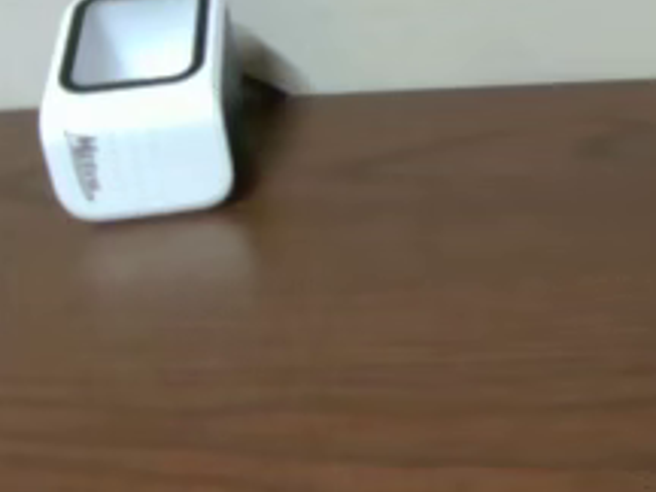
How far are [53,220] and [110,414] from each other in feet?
0.564

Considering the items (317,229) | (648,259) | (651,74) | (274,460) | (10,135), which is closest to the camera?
(274,460)

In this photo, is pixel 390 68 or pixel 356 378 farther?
pixel 390 68

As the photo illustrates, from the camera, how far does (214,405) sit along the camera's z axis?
38.5 cm

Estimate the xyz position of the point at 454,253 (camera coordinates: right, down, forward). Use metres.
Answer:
(0.058, 0.003, 0.445)

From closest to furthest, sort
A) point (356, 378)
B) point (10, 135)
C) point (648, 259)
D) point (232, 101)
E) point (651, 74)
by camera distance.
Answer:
point (356, 378)
point (648, 259)
point (232, 101)
point (651, 74)
point (10, 135)

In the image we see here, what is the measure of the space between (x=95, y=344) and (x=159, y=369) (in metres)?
0.038

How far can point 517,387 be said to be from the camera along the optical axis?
1.178 feet

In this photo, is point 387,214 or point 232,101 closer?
point 387,214

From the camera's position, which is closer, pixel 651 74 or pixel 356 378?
pixel 356 378

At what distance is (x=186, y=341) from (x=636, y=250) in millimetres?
193

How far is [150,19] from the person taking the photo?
54.0cm

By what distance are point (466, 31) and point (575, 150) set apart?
0.119 m

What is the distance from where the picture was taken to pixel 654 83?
56.5 centimetres

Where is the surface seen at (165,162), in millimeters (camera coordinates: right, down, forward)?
(-75, -41, 504)

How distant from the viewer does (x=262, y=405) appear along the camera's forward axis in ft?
1.243

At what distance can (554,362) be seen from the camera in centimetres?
36.7

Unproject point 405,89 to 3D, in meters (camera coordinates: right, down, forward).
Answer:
(0.049, -0.097, 0.612)

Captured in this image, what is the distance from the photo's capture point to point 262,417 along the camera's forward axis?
0.374 meters

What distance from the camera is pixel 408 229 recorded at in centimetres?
46.8

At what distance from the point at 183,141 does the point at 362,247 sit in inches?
4.11

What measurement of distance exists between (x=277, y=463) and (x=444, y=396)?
0.207 feet

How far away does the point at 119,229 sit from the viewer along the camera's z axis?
0.516m
